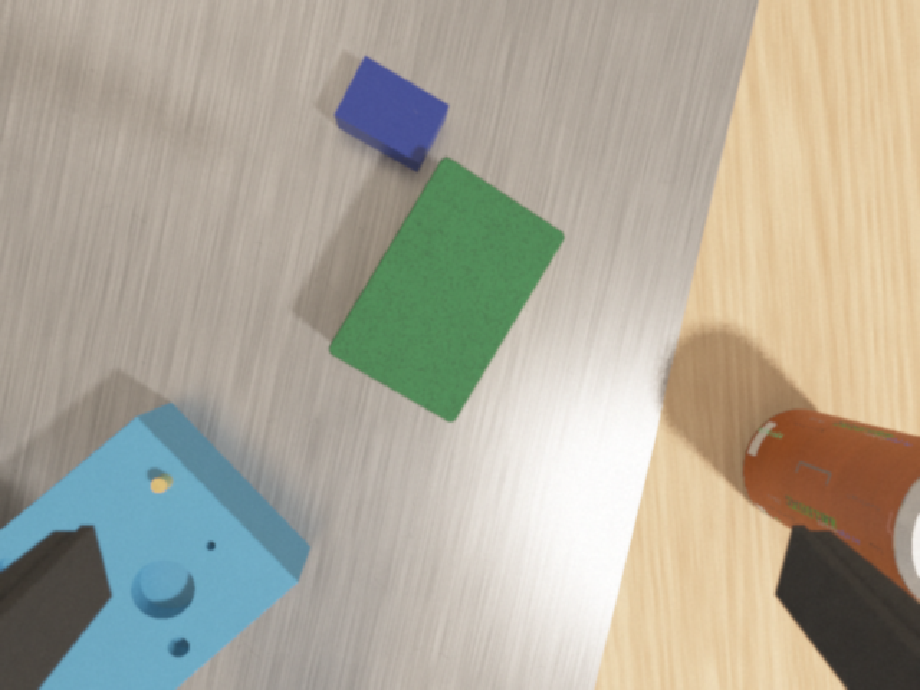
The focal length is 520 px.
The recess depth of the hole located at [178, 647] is 0.3 inches.
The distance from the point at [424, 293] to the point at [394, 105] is 4.0 inches.
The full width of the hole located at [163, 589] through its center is 1.2 inches.
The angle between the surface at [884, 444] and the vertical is 0°.
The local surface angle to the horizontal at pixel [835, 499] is 90°.
